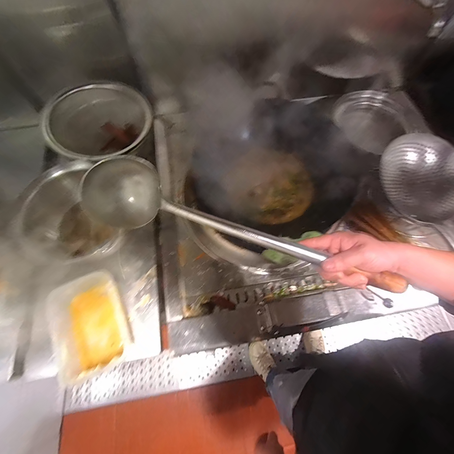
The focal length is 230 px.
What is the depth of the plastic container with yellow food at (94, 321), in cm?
52.5
